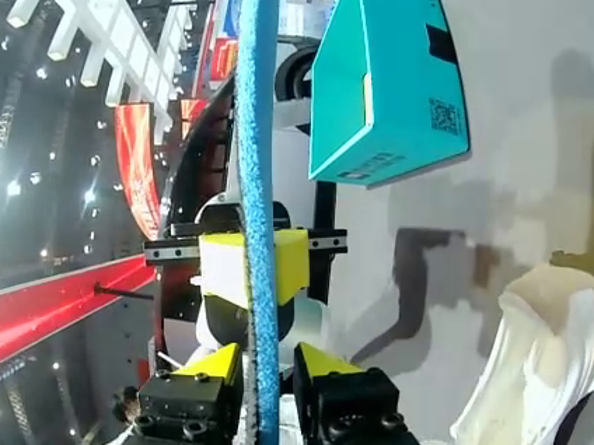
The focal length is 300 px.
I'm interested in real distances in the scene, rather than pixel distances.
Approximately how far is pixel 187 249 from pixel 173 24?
8.043 m

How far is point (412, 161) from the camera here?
0.417 metres

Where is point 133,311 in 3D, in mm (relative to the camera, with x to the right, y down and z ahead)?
(-3867, 2106, 6099)

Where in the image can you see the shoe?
(541, 350)

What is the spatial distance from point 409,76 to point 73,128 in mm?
6490

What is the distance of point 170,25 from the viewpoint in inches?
224.88

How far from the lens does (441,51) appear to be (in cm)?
32.1

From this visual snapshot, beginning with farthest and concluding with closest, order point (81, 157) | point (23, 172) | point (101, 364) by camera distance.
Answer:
1. point (101, 364)
2. point (81, 157)
3. point (23, 172)

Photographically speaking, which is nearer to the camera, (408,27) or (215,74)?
(408,27)

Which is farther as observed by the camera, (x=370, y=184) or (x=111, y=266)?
(x=111, y=266)

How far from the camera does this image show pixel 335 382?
0.080 metres

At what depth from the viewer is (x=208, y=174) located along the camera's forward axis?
8.346 ft

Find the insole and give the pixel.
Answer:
(259,126)

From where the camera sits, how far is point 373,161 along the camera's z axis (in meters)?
0.440

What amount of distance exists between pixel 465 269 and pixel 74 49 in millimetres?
6921

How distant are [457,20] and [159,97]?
7258 mm

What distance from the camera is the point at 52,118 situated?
3948 millimetres

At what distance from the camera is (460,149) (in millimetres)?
326

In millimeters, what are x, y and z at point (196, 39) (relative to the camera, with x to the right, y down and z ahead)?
(-2353, -4601, 6087)
